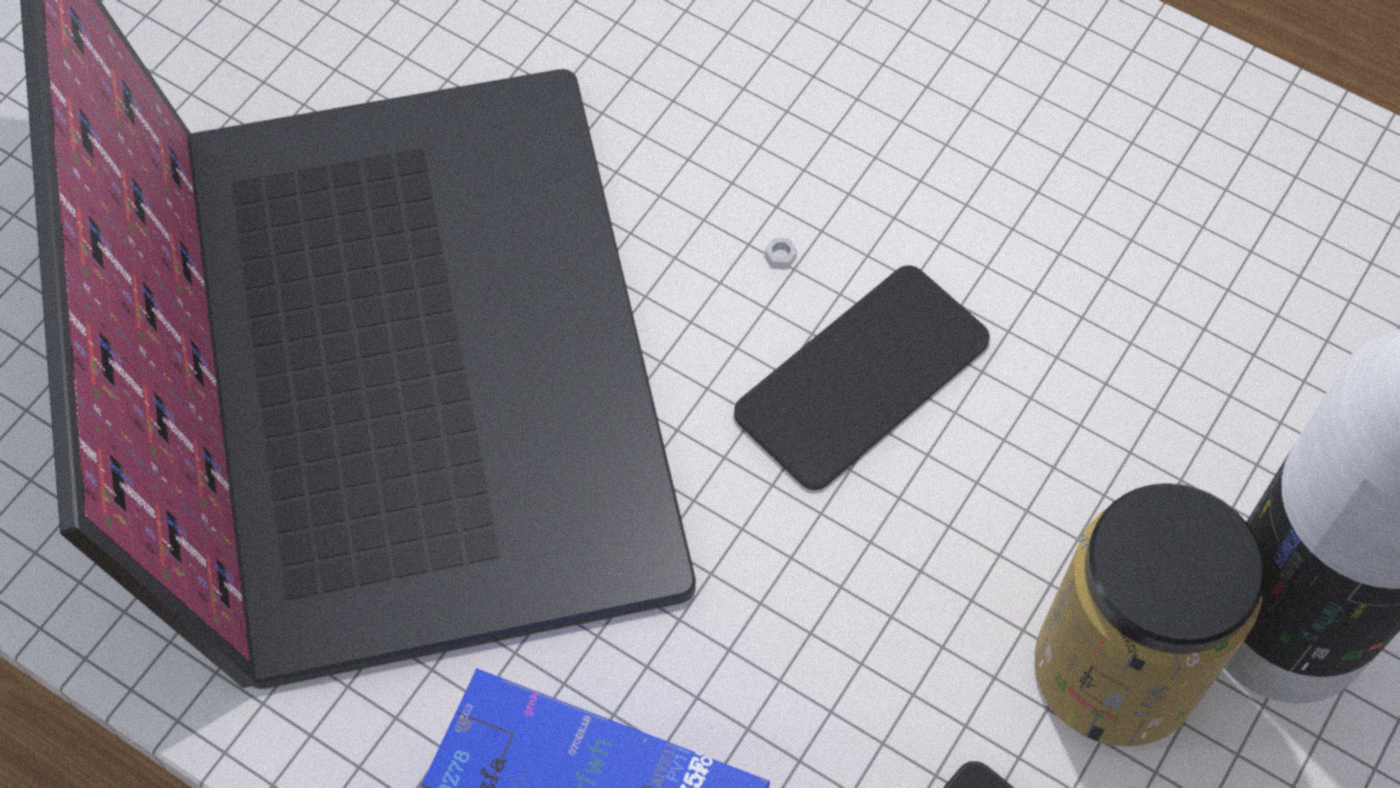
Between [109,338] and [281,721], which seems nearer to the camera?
[109,338]

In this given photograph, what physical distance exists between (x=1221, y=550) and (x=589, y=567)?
32.3 cm

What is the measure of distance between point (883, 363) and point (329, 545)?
31.5cm

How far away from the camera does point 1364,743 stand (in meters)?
0.98

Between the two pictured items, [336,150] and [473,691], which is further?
[336,150]

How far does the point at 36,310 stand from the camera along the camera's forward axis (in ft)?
3.60

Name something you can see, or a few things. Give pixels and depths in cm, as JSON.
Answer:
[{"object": "laptop", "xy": [341, 365], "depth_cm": 106.6}, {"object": "jar", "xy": [1148, 613], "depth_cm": 86.2}]

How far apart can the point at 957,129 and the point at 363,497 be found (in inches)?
16.25

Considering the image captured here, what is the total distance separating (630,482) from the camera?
1.03 meters

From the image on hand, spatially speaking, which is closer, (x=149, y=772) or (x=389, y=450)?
(x=389, y=450)

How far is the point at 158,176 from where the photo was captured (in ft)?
3.43

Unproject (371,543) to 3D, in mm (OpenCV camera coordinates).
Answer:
(-171, 78, 1017)

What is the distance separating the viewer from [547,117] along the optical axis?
45.07 inches

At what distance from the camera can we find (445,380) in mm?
1062

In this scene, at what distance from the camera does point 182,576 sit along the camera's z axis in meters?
0.91

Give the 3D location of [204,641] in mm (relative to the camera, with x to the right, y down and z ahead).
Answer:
(-234, 117, 922)

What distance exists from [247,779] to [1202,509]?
48.2 centimetres

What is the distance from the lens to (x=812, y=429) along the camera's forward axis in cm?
105.4
